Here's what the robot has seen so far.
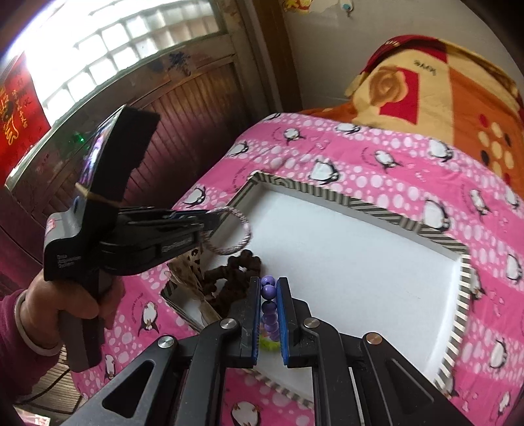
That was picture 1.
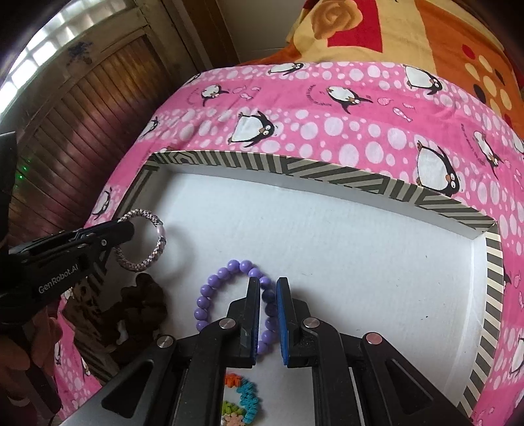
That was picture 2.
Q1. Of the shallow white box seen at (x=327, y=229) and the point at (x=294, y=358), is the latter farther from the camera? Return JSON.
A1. {"value": false}

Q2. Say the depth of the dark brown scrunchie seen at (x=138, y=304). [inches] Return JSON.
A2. {"value_in": 5.1}

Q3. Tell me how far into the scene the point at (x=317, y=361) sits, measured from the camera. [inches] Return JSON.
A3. {"value_in": 2.2}

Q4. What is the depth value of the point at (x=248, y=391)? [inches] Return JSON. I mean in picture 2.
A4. {"value_in": 4.1}

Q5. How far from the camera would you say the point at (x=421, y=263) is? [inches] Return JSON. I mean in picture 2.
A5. {"value_in": 4.5}

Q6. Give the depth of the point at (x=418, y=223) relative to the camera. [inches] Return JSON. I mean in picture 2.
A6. {"value_in": 4.9}

